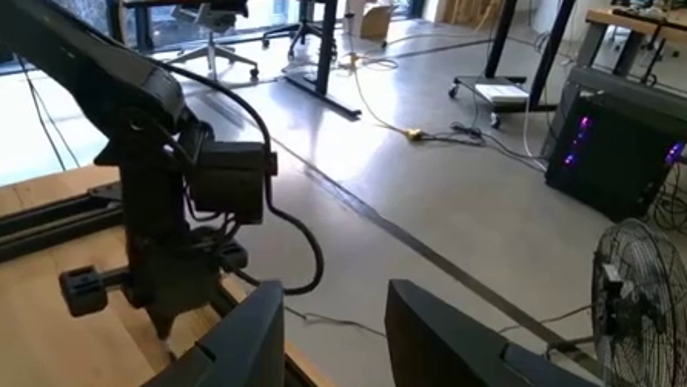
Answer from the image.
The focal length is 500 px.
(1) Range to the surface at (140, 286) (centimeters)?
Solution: Close to 45.5 cm.
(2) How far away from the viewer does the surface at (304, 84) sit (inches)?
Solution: Approximately 141.0 in.
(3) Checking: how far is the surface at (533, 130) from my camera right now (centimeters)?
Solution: Roughly 331.1 cm from the viewpoint.
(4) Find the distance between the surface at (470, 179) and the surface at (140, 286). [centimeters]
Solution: I'd say 244.1 cm.
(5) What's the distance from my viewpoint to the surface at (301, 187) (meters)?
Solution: The depth is 2.465 m.
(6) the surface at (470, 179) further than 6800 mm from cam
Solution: No.
